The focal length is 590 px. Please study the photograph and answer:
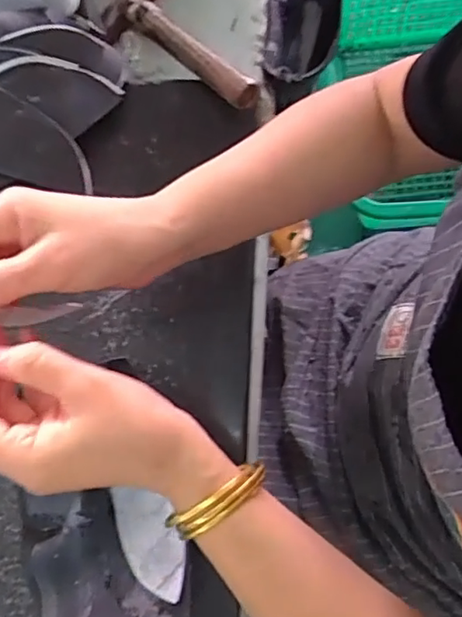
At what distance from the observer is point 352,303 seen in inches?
21.66

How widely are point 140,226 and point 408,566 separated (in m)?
0.336

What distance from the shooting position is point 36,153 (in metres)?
0.461

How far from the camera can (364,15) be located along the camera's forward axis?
802 mm

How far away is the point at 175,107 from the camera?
1.598 ft

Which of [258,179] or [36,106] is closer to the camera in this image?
[258,179]

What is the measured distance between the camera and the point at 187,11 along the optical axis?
1.697ft

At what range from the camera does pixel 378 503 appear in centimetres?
46.3

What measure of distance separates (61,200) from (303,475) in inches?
12.12

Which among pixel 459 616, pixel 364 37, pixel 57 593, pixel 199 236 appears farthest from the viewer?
pixel 364 37

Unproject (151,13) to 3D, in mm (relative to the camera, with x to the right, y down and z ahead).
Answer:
(-65, -244, 502)

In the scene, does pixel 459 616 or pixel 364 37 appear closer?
pixel 459 616

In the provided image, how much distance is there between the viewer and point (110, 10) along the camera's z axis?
0.515m

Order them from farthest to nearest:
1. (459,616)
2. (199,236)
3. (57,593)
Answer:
1. (459,616)
2. (57,593)
3. (199,236)

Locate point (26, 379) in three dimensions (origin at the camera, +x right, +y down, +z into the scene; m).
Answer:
(-0.097, 0.034, 0.288)

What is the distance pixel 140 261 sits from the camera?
321 millimetres

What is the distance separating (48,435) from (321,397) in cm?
29.8

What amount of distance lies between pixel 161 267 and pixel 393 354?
219 millimetres

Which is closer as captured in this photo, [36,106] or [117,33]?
[36,106]

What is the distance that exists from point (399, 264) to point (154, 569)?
33.1 centimetres

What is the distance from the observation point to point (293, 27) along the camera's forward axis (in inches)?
25.19

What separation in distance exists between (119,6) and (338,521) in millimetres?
464

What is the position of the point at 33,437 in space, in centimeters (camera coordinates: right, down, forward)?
(-9.1, 6.0, 27.8)
